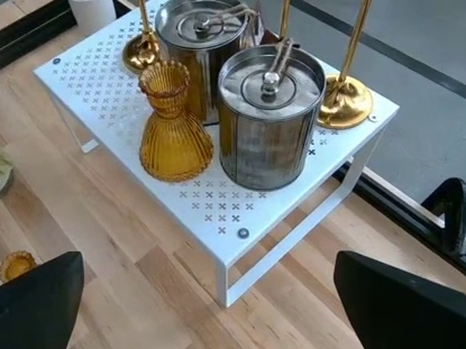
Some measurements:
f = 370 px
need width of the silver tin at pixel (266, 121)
approx. 0.066 meters
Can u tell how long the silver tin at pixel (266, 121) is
approx. 0.111 meters
